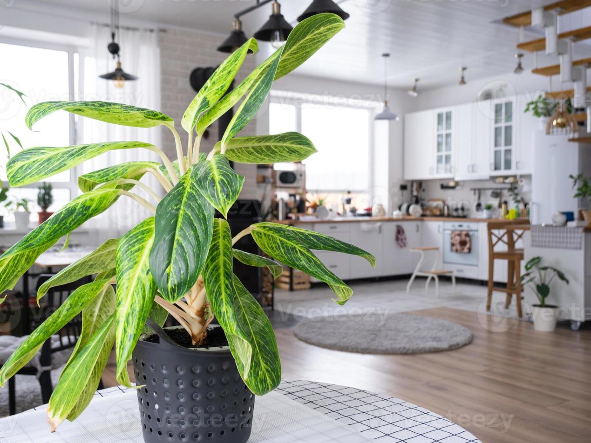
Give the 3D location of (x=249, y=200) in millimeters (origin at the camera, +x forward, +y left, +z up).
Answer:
(4691, 385, 174)

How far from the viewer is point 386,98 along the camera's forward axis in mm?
8254

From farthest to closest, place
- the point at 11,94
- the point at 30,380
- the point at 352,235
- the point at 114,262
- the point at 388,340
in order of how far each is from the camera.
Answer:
1. the point at 352,235
2. the point at 11,94
3. the point at 388,340
4. the point at 30,380
5. the point at 114,262

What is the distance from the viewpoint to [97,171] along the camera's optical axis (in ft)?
2.74

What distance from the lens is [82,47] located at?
5253 mm

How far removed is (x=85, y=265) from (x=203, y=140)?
4796 mm

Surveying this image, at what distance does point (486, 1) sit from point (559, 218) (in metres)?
1.94

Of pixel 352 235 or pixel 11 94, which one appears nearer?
pixel 11 94

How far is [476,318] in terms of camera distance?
4.96 m

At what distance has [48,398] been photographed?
2.01 meters

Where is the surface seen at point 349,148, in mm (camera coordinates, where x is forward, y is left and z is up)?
(8257, -802, 1075)

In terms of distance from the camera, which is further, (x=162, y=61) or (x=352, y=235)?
(x=352, y=235)

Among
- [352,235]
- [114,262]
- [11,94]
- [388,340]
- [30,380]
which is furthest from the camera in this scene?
[352,235]

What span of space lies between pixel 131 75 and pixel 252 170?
5.91ft

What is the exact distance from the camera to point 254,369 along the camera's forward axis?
0.69m

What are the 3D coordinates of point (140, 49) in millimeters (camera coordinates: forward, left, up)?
(5178, 1445, 1608)

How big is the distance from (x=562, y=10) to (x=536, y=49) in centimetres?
37

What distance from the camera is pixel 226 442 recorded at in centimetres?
80

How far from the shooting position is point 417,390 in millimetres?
3062

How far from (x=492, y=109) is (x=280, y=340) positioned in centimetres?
468

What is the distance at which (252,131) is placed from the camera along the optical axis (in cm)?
590

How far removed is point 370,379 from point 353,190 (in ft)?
16.9

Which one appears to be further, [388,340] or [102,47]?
[102,47]
